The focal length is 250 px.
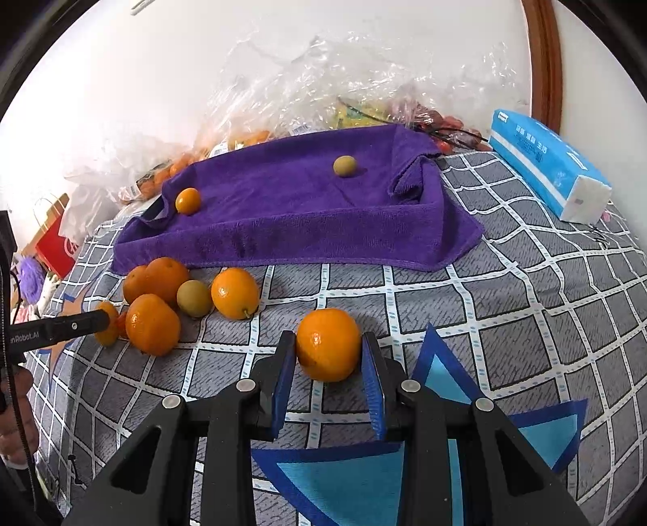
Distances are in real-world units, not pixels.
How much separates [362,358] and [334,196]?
0.17 metres

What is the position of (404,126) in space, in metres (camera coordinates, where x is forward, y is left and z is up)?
(0.286, -0.105, 0.205)

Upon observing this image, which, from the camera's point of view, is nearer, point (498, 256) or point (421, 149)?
point (498, 256)

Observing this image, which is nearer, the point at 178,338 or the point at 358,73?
the point at 178,338

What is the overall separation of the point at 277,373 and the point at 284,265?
0.11 m

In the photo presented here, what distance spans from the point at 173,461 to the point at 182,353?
12.1 cm

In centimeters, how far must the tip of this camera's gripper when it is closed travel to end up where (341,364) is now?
2.7

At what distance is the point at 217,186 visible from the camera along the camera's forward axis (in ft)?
1.03

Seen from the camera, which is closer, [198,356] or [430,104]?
[198,356]

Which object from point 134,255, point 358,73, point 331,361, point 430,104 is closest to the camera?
point 331,361

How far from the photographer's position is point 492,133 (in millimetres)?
227

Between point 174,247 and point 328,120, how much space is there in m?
0.28

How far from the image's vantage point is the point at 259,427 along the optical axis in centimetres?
6.1

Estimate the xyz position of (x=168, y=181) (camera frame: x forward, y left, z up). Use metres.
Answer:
(0.296, 0.237, 0.140)

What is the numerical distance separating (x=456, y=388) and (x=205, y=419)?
0.354 feet

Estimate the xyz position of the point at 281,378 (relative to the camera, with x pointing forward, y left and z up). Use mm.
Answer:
(80, 16, -35)

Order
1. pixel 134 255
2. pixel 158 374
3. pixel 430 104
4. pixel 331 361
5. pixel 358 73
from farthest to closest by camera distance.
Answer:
pixel 430 104 → pixel 358 73 → pixel 134 255 → pixel 158 374 → pixel 331 361

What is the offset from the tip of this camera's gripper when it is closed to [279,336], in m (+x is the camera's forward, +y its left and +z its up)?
(0.013, 0.030, 0.001)

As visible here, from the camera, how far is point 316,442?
96 millimetres

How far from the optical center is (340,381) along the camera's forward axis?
11.7 centimetres

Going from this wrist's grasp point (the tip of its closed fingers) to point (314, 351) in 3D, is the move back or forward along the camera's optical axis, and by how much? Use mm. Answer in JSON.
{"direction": "back", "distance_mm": 27}

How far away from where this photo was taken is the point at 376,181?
0.763 feet

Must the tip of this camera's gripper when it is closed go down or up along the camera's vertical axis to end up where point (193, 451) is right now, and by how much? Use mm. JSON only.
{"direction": "down", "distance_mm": 17}

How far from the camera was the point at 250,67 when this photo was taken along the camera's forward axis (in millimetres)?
293

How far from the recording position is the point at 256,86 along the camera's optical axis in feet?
1.07

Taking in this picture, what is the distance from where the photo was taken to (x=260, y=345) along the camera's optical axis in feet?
0.46

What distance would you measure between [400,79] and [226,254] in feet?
1.02
